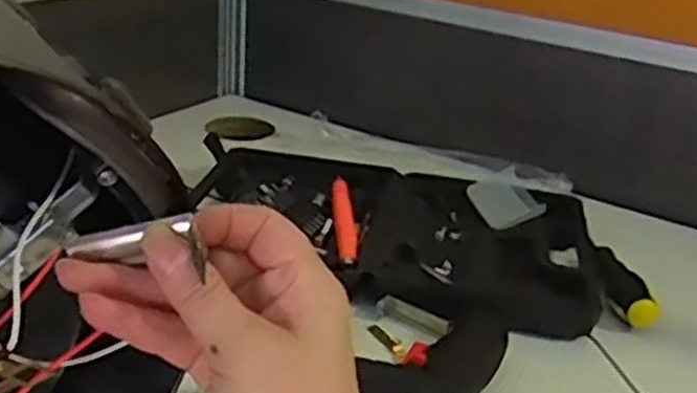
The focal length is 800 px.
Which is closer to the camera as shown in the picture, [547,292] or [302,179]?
[547,292]

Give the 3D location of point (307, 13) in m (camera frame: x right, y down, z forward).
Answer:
(-0.048, -0.211, 0.923)

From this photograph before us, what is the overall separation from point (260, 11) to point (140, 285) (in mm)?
708

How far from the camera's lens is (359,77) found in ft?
3.004

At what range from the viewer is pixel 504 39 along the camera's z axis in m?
0.808

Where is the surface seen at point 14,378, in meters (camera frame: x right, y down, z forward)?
(-0.129, 0.070, 0.309)

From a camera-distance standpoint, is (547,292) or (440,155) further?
(440,155)

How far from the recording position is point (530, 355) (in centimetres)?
55.4

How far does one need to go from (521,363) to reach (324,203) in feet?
0.804

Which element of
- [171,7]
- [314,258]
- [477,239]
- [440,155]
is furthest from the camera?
[171,7]

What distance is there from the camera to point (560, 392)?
1.741 feet

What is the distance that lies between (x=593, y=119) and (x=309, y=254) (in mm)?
572

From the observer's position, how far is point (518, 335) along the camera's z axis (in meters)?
0.567

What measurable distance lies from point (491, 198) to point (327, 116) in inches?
10.29

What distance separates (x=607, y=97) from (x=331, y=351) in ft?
1.921

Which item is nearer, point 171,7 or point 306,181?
point 306,181

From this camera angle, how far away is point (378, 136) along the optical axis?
90.9 centimetres

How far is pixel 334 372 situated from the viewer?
280 millimetres

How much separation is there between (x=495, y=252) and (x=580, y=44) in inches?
9.65

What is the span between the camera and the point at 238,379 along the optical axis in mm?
272

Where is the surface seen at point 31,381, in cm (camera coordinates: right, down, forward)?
(-12.4, 7.2, 31.3)

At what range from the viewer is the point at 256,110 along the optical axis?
985 mm

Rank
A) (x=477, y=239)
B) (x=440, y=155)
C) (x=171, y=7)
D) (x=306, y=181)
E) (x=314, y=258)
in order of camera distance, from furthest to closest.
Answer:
(x=171, y=7), (x=440, y=155), (x=306, y=181), (x=477, y=239), (x=314, y=258)
